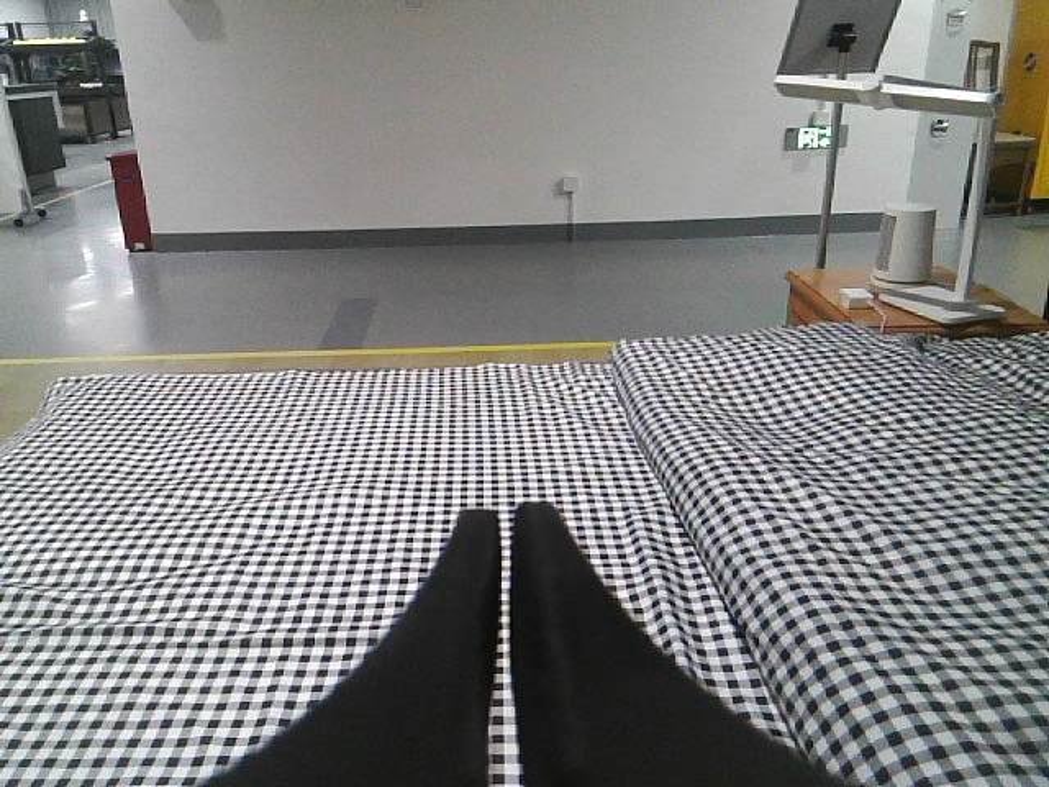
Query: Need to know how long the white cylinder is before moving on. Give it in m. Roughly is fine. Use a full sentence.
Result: From one end to the other, the white cylinder is roughly 0.2 m.
